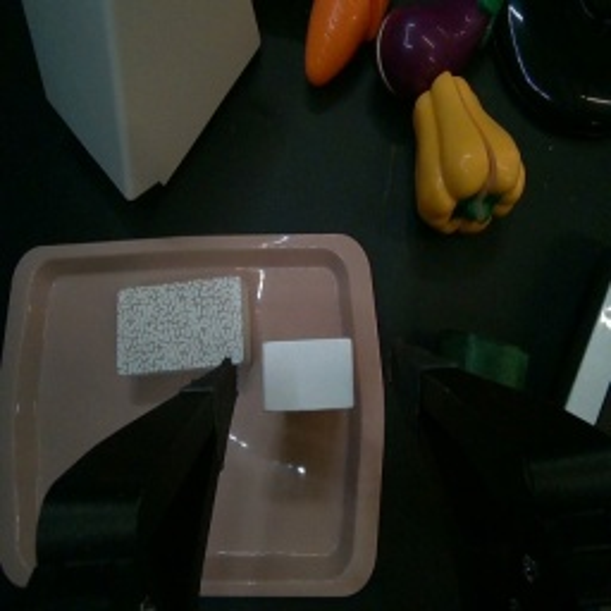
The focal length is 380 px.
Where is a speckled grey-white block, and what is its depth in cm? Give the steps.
Location: (177, 323)
Endpoints: (119, 332), (242, 320)
Size in pixels = sqrt((242 - 119)^2 + (332 - 320)^2) = 124 px
Actual size ≈ 6.1 cm
Distance from the camera = focal length * actual size / size in pixels = 380 * 6.1 / 124 = 18.7 cm
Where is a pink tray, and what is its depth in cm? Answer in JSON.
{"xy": [96, 421], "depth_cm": 20.0}
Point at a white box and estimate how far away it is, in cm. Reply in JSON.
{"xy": [144, 87], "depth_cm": 16.8}
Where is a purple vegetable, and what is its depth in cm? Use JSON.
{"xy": [433, 36], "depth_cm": 17.9}
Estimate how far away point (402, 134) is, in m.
0.203
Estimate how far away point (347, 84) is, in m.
0.206
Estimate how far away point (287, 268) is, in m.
0.200
